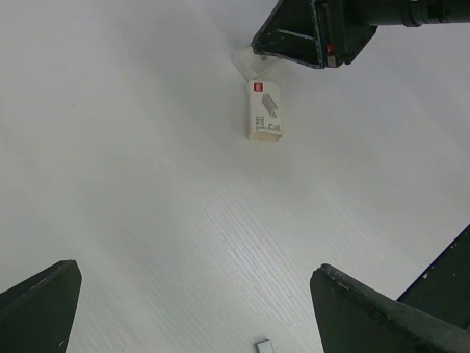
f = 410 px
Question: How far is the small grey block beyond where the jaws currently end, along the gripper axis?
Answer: 56 mm

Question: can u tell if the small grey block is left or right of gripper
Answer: right

